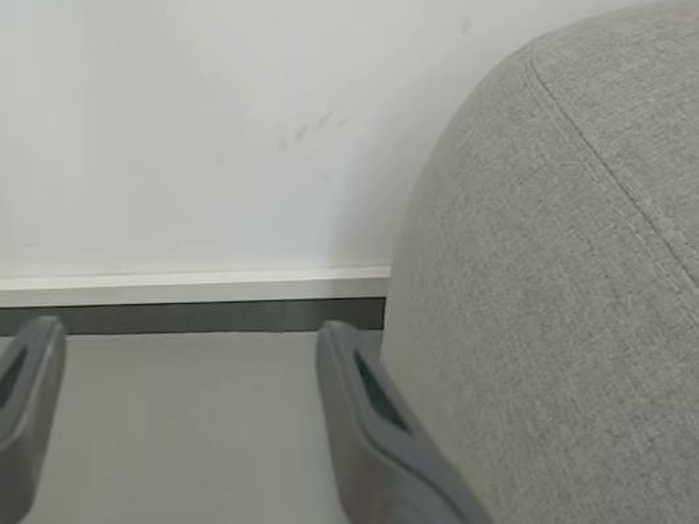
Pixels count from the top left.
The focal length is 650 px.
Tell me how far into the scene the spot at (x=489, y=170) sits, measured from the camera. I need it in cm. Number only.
29
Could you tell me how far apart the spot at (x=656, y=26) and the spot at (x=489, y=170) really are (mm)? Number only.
87
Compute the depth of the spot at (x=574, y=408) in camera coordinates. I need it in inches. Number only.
8
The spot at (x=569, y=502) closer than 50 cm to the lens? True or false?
true
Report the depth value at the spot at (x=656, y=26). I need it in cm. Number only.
29
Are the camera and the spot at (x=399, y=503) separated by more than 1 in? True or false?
true
